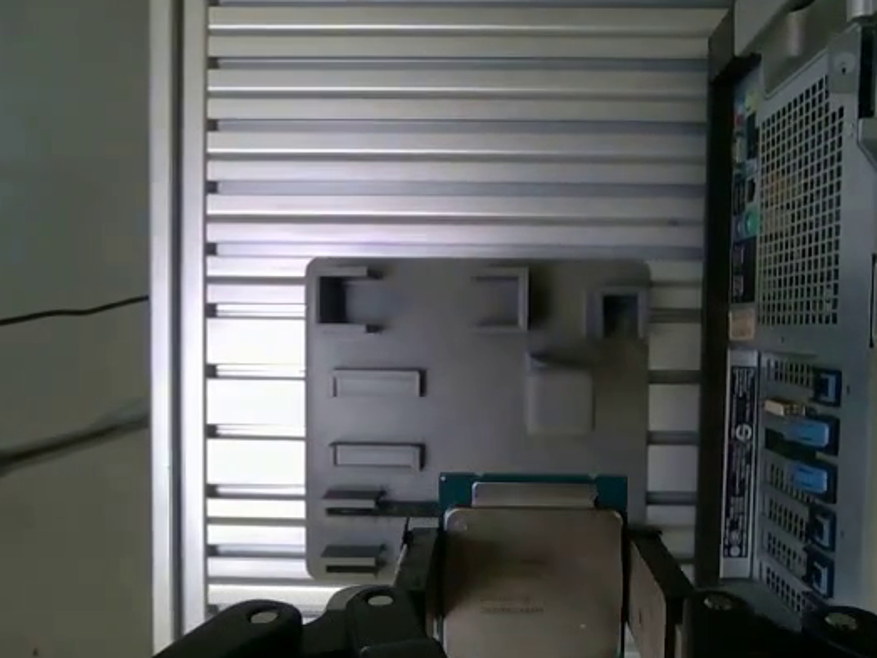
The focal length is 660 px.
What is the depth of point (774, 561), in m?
0.377
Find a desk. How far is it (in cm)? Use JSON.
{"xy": [449, 107], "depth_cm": 42.1}
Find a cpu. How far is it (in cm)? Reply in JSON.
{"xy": [533, 578], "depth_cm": 15.7}
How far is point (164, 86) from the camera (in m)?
0.423
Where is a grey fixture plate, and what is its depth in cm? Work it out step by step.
Position in the image: (449, 344)
Edge pixels: (307, 419), (646, 419)
Size in pixels = 646 − 307 = 339 px
True size ≈ 21.7 cm
Depth = focal length × true size ÷ size in pixels = 660 × 21.7 ÷ 339 = 42.2 cm
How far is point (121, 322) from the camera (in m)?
1.293
